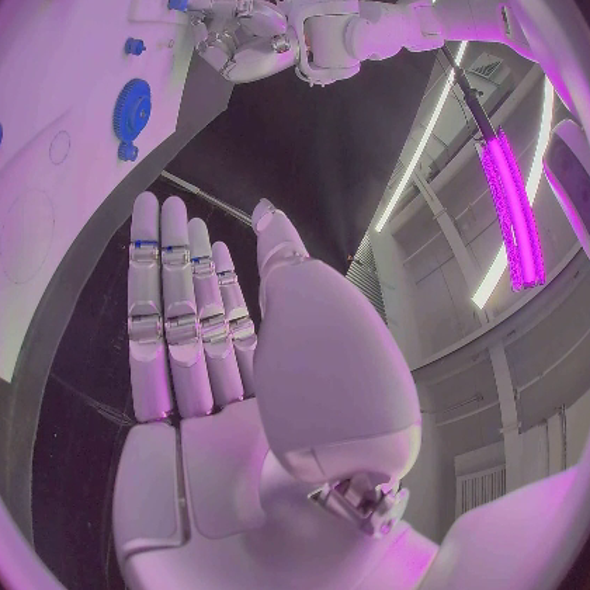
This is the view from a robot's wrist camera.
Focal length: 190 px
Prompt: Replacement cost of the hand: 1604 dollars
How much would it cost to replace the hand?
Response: Replacing the hand would cost 1604 dollars.

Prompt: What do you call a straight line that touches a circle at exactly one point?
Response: It is called a tangent.

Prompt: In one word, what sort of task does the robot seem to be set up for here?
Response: Assembly

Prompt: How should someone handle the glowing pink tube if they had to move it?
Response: Switch it off first and hold it gently so that it doesn't get knocked or cracked.

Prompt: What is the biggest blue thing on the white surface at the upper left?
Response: It is a gear with teeth around its edge.

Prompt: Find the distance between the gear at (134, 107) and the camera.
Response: 0.4 feet

